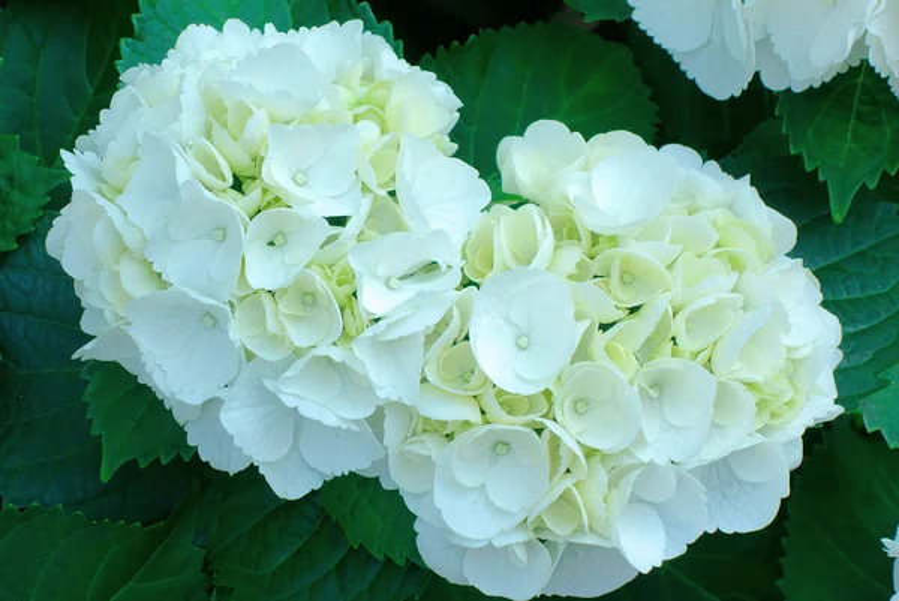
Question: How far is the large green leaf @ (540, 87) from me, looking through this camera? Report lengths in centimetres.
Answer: 54.9 cm or so.

